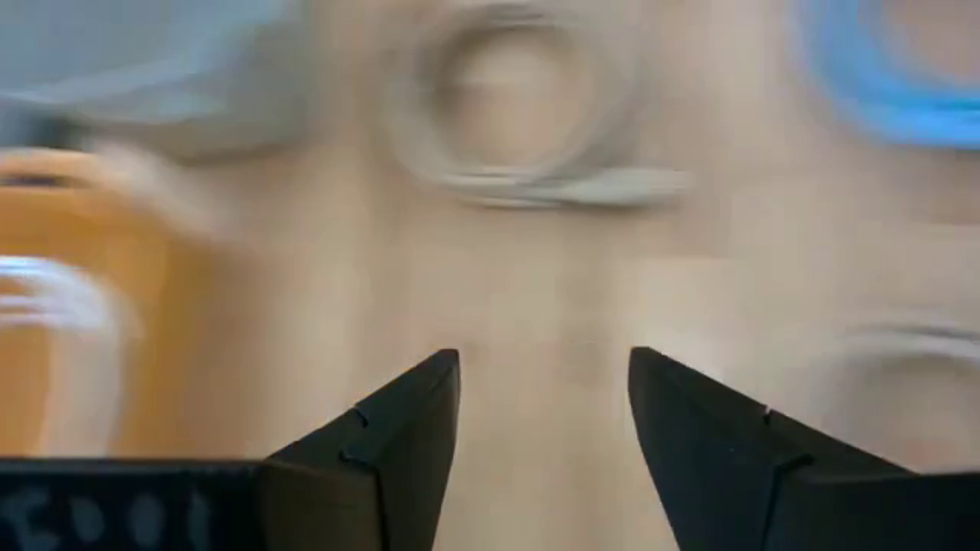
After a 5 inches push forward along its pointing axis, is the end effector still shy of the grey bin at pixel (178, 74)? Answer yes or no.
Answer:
yes
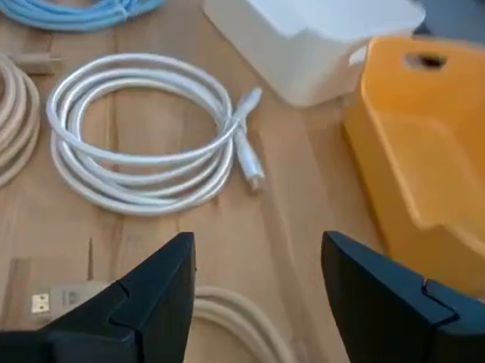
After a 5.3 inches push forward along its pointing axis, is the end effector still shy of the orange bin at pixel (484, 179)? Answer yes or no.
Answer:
yes
